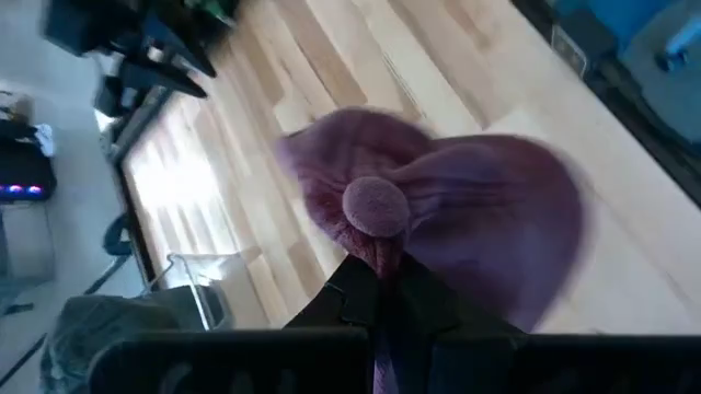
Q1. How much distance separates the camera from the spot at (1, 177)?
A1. 2602 mm

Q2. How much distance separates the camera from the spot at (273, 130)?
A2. 537 mm

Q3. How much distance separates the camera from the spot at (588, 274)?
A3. 327 mm

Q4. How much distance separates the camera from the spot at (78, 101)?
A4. 2768 mm

